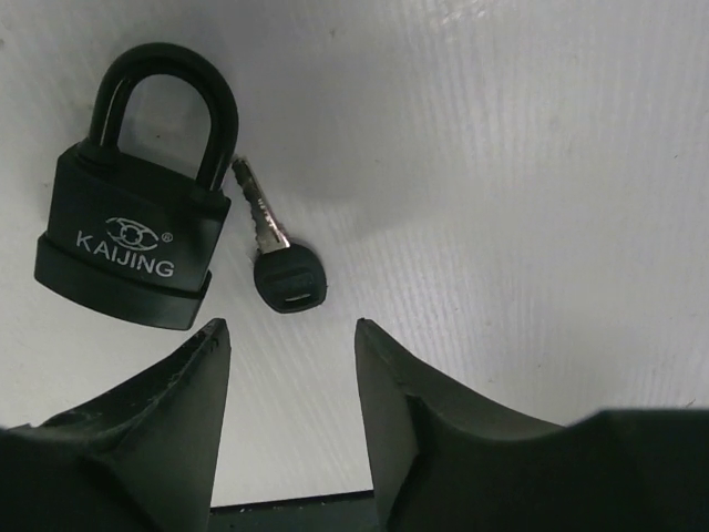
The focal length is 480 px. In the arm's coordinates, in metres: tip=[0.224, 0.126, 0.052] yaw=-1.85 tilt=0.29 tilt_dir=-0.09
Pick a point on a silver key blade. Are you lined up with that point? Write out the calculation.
Silver key blade: pixel (268, 232)
Where the gripper would land: (295, 266)
Gap right in the image ≈ -0.011 m
Gap up in the image ≈ 0.012 m
Image right, in the arm's axes = (cos(yaw), sin(yaw)) = (cos(-1.85), sin(-1.85)) = (-0.276, -0.961)
Image up, in the arm's axes = (-sin(yaw), cos(yaw)) = (0.961, -0.276)
Move = gap right × image right + gap up × image up = -0.011 × (-0.276, -0.961) + 0.012 × (0.961, -0.276) = (0.015, 0.007) m
Goal = tip + move = (0.224, 0.126) + (0.015, 0.007) = (0.239, 0.133) m
Distance to move = √(0.015² + 0.007²) = 0.017 m
Lined up (within 0.02 m)? 0.017 < 0.02, so yes
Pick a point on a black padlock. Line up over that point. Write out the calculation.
Black padlock: pixel (125, 248)
Where the gripper would land: (295, 266)
Gap right in the image ≈ -0.052 m
Gap up in the image ≈ 0.019 m
Image right, in the arm's axes = (cos(yaw), sin(yaw)) = (cos(-1.85), sin(-1.85)) = (-0.276, -0.961)
Image up, in the arm's axes = (-sin(yaw), cos(yaw)) = (0.961, -0.276)
Move = gap right × image right + gap up × image up = -0.052 × (-0.276, -0.961) + 0.019 × (0.961, -0.276) = (0.033, 0.045) m
Goal = tip + move = (0.224, 0.126) + (0.033, 0.045) = (0.257, 0.171) m
Distance to move = √(0.033² + 0.045²) = 0.056 m
Lined up to begin with (within 0.02 m)? 0.056 ≥ 0.02, so no
